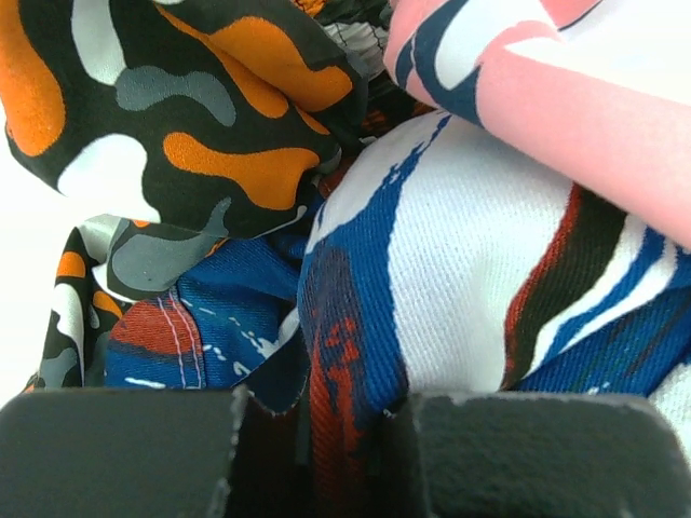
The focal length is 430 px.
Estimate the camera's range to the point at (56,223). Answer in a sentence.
The point at (56,223) sits 32 cm from the camera.
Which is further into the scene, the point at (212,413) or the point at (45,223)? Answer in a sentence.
When the point at (212,413) and the point at (45,223) are compared by camera distance, the farther is the point at (45,223).
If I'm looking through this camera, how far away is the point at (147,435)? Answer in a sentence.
The distance from the camera to the point at (147,435) is 3 cm.
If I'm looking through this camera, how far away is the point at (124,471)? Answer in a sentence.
In this image, the depth of the point at (124,471) is roughly 3 cm.
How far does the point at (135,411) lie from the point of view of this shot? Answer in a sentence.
From the look of it, the point at (135,411) is 3 cm from the camera.
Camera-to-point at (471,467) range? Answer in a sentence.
The point at (471,467) is at a depth of 3 cm.
